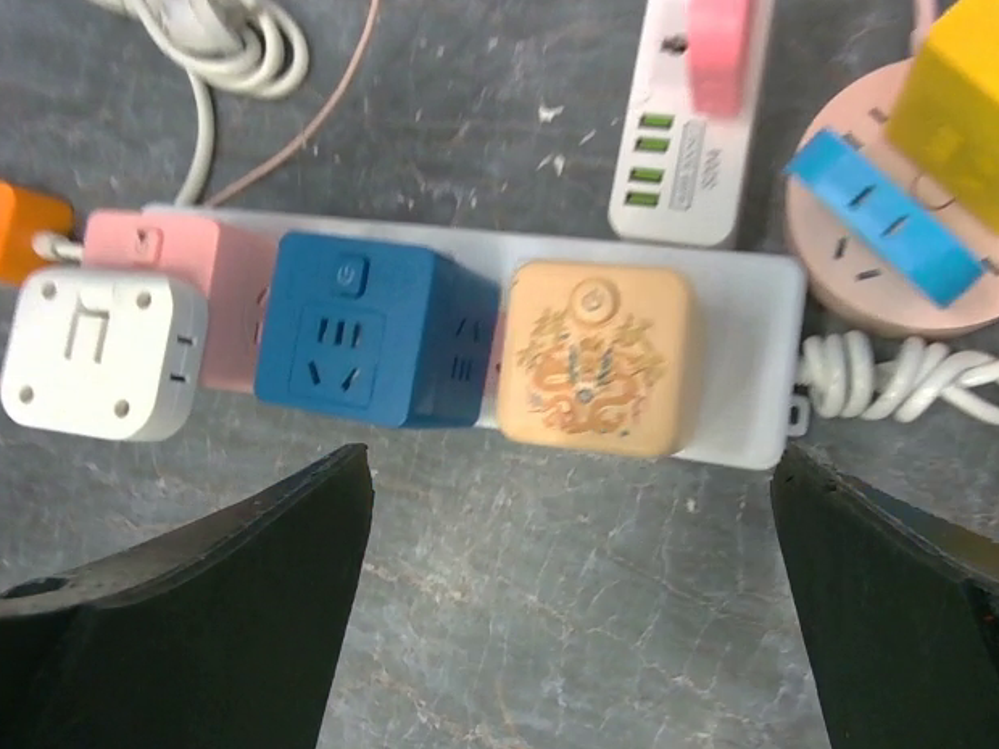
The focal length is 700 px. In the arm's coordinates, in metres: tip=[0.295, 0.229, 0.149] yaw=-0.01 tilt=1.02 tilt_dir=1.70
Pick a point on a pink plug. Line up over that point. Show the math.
Pink plug: at (711, 47)
Going straight down, the gripper lands at: (614, 459)
Offset right in the image ≈ 0.031 m
Offset up in the image ≈ 0.126 m
Image right, in the arm's axes = (cos(yaw), sin(yaw)) = (cos(-0.01), sin(-0.01)) = (1.000, -0.010)
Image up, in the arm's axes = (-sin(yaw), cos(yaw)) = (0.010, 1.000)
Move = offset right * image right + offset up * image up = 0.031 * (1.000, -0.010) + 0.126 * (0.010, 1.000) = (0.032, 0.126) m
New position = tip + move = (0.295, 0.229) + (0.032, 0.126) = (0.327, 0.355) m
Distance to move = sqrt(0.032^2 + 0.126^2) = 0.130 m
Lined up before moving (within 0.02 m)? 0.130 >= 0.02, so no
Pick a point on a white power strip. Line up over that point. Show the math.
White power strip: at (683, 150)
Going straight down, the gripper lands at: (614, 459)
Offset right in the image ≈ 0.018 m
Offset up in the image ≈ 0.118 m
Image right, in the arm's axes = (cos(yaw), sin(yaw)) = (cos(-0.01), sin(-0.01)) = (1.000, -0.010)
Image up, in the arm's axes = (-sin(yaw), cos(yaw)) = (0.010, 1.000)
Move = offset right * image right + offset up * image up = 0.018 * (1.000, -0.010) + 0.118 * (0.010, 1.000) = (0.019, 0.118) m
New position = tip + move = (0.295, 0.229) + (0.019, 0.118) = (0.314, 0.347) m
Distance to move = sqrt(0.019^2 + 0.118^2) = 0.120 m
Lined up before moving (within 0.02 m)? 0.120 >= 0.02, so no
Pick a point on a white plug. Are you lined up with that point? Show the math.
White plug: at (110, 327)
Going straight down, the gripper lands at: (614, 459)
Offset right in the image ≈ -0.165 m
Offset up in the image ≈ 0.043 m
Image right, in the arm's axes = (cos(yaw), sin(yaw)) = (cos(-0.01), sin(-0.01)) = (1.000, -0.010)
Image up, in the arm's axes = (-sin(yaw), cos(yaw)) = (0.010, 1.000)
Move = offset right * image right + offset up * image up = -0.165 * (1.000, -0.010) + 0.043 * (0.010, 1.000) = (-0.165, 0.045) m
New position = tip + move = (0.295, 0.229) + (-0.165, 0.045) = (0.130, 0.274) m
Distance to move = sqrt((-0.165)^2 + 0.045^2) = 0.171 m
Lined up (within 0.02 m)? 0.171 >= 0.02, so no
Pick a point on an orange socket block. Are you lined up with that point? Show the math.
Orange socket block: at (10, 211)
Going straight down, the gripper lands at: (614, 459)
Offset right in the image ≈ -0.313 m
Offset up in the image ≈ 0.122 m
Image right, in the arm's axes = (cos(yaw), sin(yaw)) = (cos(-0.01), sin(-0.01)) = (1.000, -0.010)
Image up, in the arm's axes = (-sin(yaw), cos(yaw)) = (0.010, 1.000)
Move = offset right * image right + offset up * image up = -0.313 * (1.000, -0.010) + 0.122 * (0.010, 1.000) = (-0.312, 0.125) m
New position = tip + move = (0.295, 0.229) + (-0.312, 0.125) = (-0.017, 0.354) m
Distance to move = sqrt((-0.312)^2 + 0.125^2) = 0.336 m
Lined up (within 0.02 m)? 0.336 >= 0.02, so no
